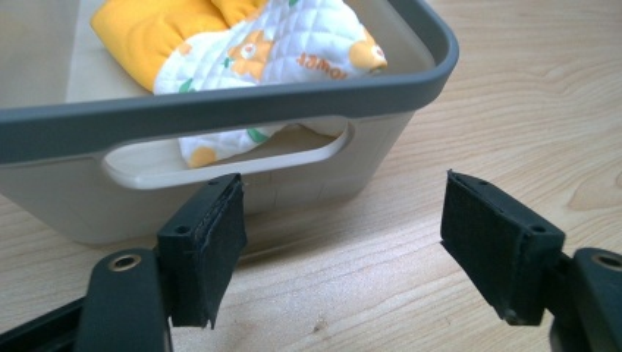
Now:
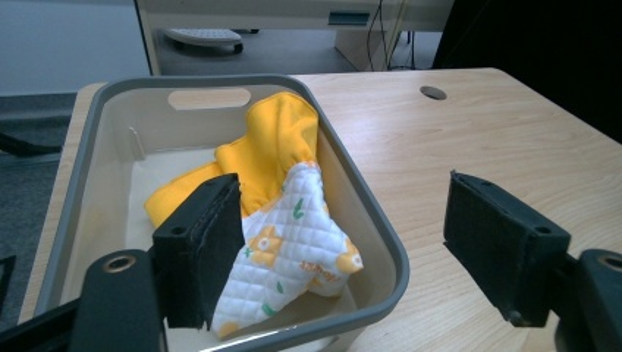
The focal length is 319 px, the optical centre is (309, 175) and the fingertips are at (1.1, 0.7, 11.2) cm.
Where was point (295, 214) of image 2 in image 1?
[291, 2]
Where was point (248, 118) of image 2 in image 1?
out of view
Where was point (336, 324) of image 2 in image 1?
[350, 90]
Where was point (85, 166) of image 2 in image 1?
out of view
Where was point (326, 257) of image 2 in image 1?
[335, 45]
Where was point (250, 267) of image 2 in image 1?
[230, 80]
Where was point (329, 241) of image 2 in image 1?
[339, 23]
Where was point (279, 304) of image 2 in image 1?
[269, 127]
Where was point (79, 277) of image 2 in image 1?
out of view
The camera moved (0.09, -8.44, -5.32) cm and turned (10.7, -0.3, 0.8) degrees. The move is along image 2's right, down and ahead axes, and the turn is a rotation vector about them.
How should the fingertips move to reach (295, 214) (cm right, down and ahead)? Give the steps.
Match in image 1: (291, 2)
Lens distortion: small
Corrected for the turn = (291, 2) rotated by (-10.7, 0.3, -0.8) degrees = (292, 73)
Parallax in y = 73 - 214 = -141 px
Pixels from centre = 73 - 175 = -102 px
Depth = (focal length × move down - pixels from centre × move ahead) / parallax = (319 × (-8.44) - (-102) × (-5.32)) / (-141) = (-2692.36 - 542.64) / (-141) = -3235 / (-141) = 22.9 cm
Right of the camera = (x - centre x) × depth / focal length = (295 - 309) × 22.9 / 319 = -1.0 cm
Down from the camera = (y - centre y) × depth / focal length = (214 - 175) × 22.9 / 319 = 2.8 cm
Offset = (right, down, depth) - fingertips = (-1.0, 2.8, 22.9) - (1.1, 0.7, 11.2) = (-2.1, 2.1, 11.7) cm
Would closing now pinch that exact spot? no
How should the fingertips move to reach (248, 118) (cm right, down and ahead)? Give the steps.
Match in image 1: out of view, so can't triangulate
Depth by eye ≈ 27.8 cm
Right of the camera = (x - centre x) × depth / focal length = (248 - 309) × 27.8 / 319 = -5.3 cm
Down from the camera = (y - centre y) × depth / focal length = (118 - 175) × 27.8 / 319 = -5.0 cm
Offset = (right, down, depth) - fingertips = (-5.3, -5.0, 27.8) - (1.1, 0.7, 11.2) = (-6.4, -5.7, 16.6) cm
Would closing now pinch that exact spot? no
